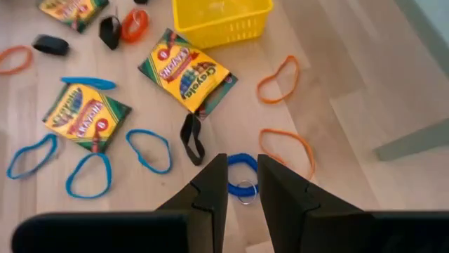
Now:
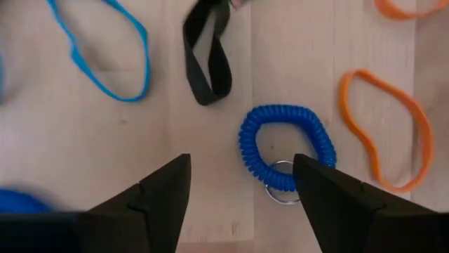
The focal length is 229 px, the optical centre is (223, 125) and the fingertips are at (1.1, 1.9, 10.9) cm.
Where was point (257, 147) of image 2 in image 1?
[228, 178]
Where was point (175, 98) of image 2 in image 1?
[184, 166]
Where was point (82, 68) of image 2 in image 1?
[143, 163]
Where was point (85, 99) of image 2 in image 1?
[145, 177]
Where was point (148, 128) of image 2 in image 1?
[175, 183]
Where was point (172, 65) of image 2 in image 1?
[180, 152]
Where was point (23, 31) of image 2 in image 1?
[118, 156]
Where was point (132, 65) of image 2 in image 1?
[163, 157]
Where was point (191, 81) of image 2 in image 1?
[190, 157]
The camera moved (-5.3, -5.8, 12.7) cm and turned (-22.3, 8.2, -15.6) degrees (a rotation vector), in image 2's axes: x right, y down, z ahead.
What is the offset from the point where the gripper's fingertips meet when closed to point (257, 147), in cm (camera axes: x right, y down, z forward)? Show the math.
Match in image 1: (228, 178)
Lens distortion: small
With the camera's turn undone = (228, 178) rotated by (22.3, -8.2, 15.6) degrees = (193, 84)
Disparity in x = 193 - 257 = -64 px
Pixels from centre = 193 - 223 = -30 px
Depth = (focal length * move right - pixels from centre * move ahead) / disparity = (229 * (-5.3) - (-30) * 12.7) / (-64) = (-1213.7 - (-381)) / (-64) = -832.7 / (-64) = 13.0 cm
Right of the camera = (x - centre x) * depth / focal length = (257 - 223) * 13.0 / 229 = 1.9 cm
Down from the camera = (y - centre y) * depth / focal length = (147 - 125) * 13.0 / 229 = 1.2 cm
Offset = (right, down, depth) - fingertips = (1.9, 1.2, 13.0) - (1.1, 1.9, 10.9) = (0.8, -0.7, 2.1) cm
Would closing now pinch that exact spot? no
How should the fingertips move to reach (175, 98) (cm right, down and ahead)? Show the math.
Match in image 1: (184, 166)
Lens distortion: small
With the camera's turn undone = (184, 166) rotated by (22.3, -8.2, 15.6) degrees = (151, 59)
Disparity in y = 59 - 98 = -39 px
Pixels from centre = 59 - 125 = -66 px
Depth = (focal length * move down - pixels from centre * move ahead) / disparity = (229 * (-5.8) - (-66) * 12.7) / (-39) = (-1328.2 - (-838.2)) / (-39) = -490 / (-39) = 12.6 cm
Right of the camera = (x - centre x) * depth / focal length = (175 - 223) * 12.6 / 229 = -2.6 cm
Down from the camera = (y - centre y) * depth / focal length = (98 - 125) * 12.6 / 229 = -1.5 cm
Offset = (right, down, depth) - fingertips = (-2.6, -1.5, 12.6) - (1.1, 1.9, 10.9) = (-3.7, -3.4, 1.7) cm
Would closing now pinch that exact spot? no
